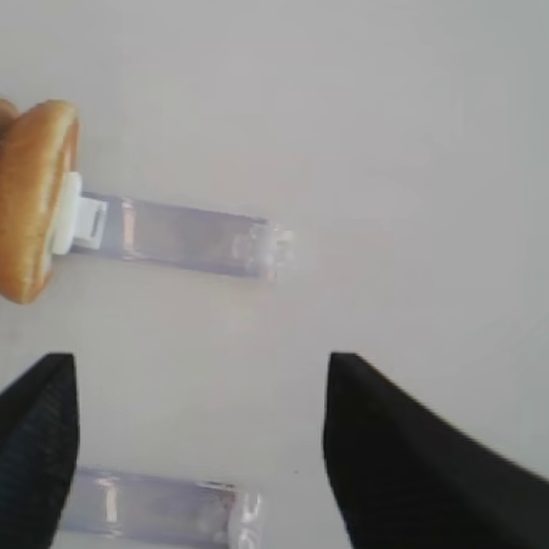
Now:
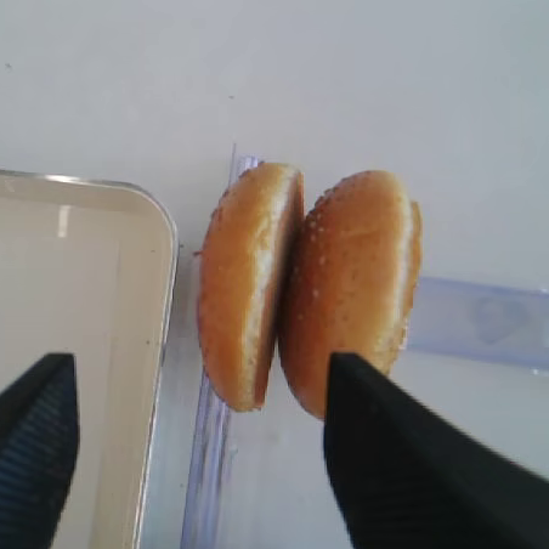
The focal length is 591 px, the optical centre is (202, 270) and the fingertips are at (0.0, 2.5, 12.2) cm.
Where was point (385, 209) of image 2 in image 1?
[41, 127]
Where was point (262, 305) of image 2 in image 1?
out of view
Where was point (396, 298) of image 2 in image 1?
[43, 194]
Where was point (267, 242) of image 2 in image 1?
out of view
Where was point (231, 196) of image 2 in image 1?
out of view
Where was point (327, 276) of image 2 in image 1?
out of view
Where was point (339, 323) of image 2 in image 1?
[1, 215]
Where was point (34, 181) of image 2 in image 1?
out of view
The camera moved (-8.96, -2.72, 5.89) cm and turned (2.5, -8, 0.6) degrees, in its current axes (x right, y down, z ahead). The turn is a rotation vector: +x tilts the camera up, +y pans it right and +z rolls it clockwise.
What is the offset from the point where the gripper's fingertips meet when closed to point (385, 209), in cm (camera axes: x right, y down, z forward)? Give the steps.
Same point in image 1: (41, 127)
Lens distortion: small
With the camera's turn undone = (41, 127) rotated by (-2.5, 8, -0.6) degrees = (127, 159)
Disparity in x = 127 − 385 = -258 px
Pixels from centre = 127 − 202 = -75 px
Depth = (focal length × move right − pixels from centre × move ahead) / disparity = (591 × (-8.96) − (-75) × 5.89) / (-258) = (-5295.36 − (-441.75)) / (-258) = -4853.61 / (-258) = 18.8 cm
Right of the camera = (x − centre x) × depth / focal length = (385 − 202) × 18.8 / 591 = 5.8 cm
Down from the camera = (y − centre y) × depth / focal length = (209 − 270) × 18.8 / 591 = -1.9 cm
Offset = (right, down, depth) − fingertips = (5.8, -1.9, 18.8) − (0.0, 2.5, 12.2) = (5.8, -4.4, 6.6) cm
Is that point where the fingertips would close? no
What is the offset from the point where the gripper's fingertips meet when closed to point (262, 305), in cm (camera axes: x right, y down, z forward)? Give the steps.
Same point in image 1: out of view, so can't triangulate
Depth by eye ≈ 18.5 cm
Right of the camera = (x − centre x) × depth / focal length = (262 − 202) × 18.5 / 591 = 1.9 cm
Down from the camera = (y − centre y) × depth / focal length = (305 − 270) × 18.5 / 591 = 1.1 cm
Offset = (right, down, depth) − fingertips = (1.9, 1.1, 18.5) − (0.0, 2.5, 12.2) = (1.9, -1.4, 6.3) cm
Is that point where the fingertips would close? no
